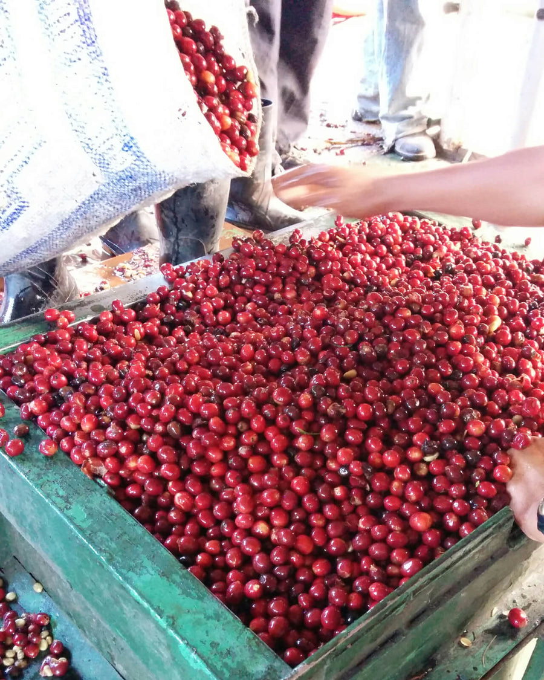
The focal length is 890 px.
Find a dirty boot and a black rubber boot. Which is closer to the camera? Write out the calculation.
Dirty boot: at (191, 221), depth ≈ 185.0 cm
Black rubber boot: at (259, 188), depth ≈ 214.2 cm
Comparison: 185.0 < 214.2
Closer: dirty boot
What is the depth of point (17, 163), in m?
1.285
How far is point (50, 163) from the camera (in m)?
1.286
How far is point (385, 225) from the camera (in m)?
1.740
